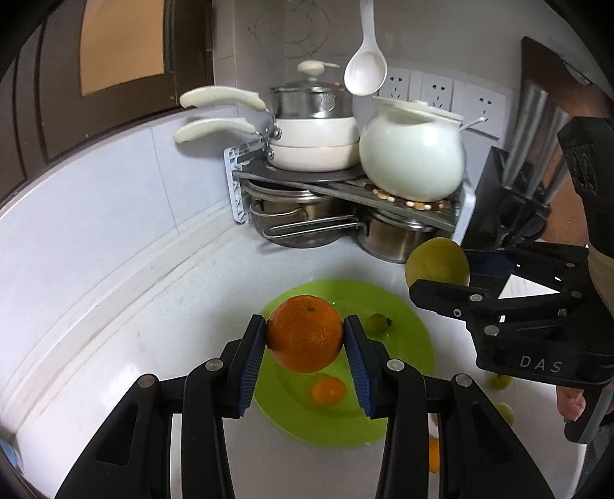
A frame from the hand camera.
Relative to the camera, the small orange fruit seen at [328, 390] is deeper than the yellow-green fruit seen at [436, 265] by 3 inches.
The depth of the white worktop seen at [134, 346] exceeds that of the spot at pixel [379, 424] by 3 inches.
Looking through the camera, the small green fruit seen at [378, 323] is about 11 inches away.
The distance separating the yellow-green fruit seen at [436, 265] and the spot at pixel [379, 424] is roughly 7 inches.
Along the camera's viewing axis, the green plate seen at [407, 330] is 11 inches out.
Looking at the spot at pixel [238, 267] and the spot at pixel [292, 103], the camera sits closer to the spot at pixel [292, 103].
